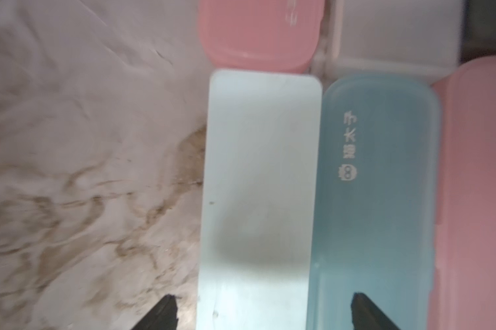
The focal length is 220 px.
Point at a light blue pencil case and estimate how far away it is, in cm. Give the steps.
Position in the image: (380, 124)
Endpoints: (313, 224), (433, 232)
Size in pixels = √((433 − 313)² + (232 − 224)²) = 120 px
Real size ≈ 7.4 cm
Distance = focal length × real size / size in pixels = 220 × 7.4 / 120 = 13.6 cm
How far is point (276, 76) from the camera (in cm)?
12.5
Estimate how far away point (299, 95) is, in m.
0.126
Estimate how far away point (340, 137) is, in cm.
13.2
